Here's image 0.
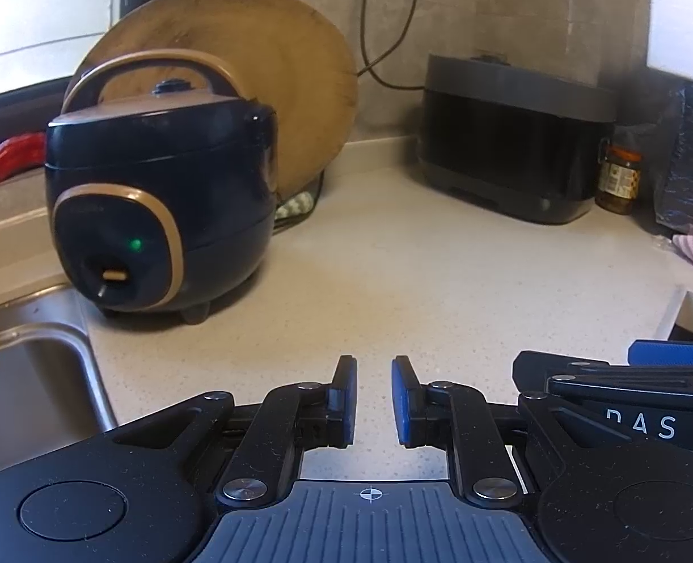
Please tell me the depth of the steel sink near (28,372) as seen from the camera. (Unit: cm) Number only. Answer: 35.3
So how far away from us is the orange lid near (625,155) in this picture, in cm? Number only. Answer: 62.0
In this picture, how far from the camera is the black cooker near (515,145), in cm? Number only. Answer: 55.4
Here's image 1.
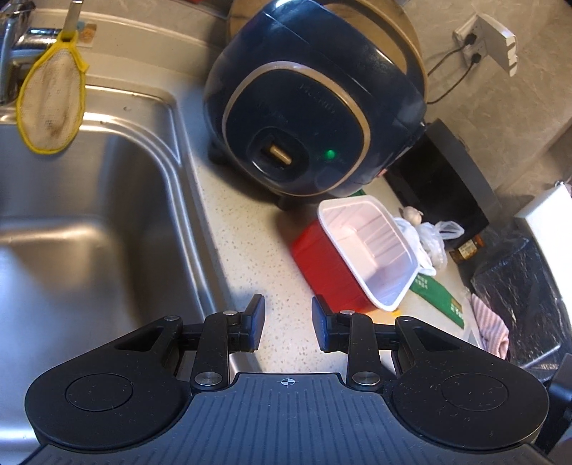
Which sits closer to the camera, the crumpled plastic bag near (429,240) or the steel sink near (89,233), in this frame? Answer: steel sink
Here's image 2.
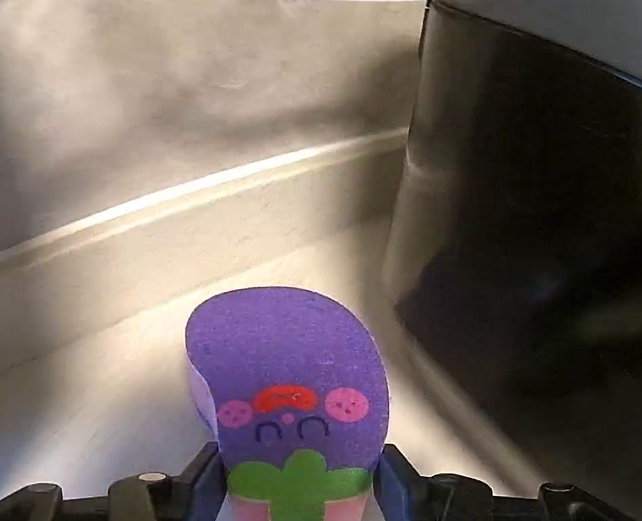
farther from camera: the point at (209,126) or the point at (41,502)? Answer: point at (209,126)
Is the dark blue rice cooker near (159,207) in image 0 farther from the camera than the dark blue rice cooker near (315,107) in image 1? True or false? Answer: true
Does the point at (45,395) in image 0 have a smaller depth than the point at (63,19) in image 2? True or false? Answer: false
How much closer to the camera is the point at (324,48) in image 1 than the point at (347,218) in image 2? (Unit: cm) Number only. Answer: 18.9
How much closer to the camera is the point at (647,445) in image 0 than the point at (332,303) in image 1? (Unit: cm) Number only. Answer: 17.2
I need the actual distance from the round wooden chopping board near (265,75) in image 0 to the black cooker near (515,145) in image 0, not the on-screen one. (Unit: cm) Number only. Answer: 36.0
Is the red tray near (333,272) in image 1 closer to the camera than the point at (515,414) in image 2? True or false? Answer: false
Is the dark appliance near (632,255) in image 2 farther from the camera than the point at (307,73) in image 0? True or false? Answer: false
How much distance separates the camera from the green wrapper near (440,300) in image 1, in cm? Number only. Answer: 43.2
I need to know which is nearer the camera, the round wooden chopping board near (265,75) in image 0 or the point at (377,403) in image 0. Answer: point at (377,403) in image 0
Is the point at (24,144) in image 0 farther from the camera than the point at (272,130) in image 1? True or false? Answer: true
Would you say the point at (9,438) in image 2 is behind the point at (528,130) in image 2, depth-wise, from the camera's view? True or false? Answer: true
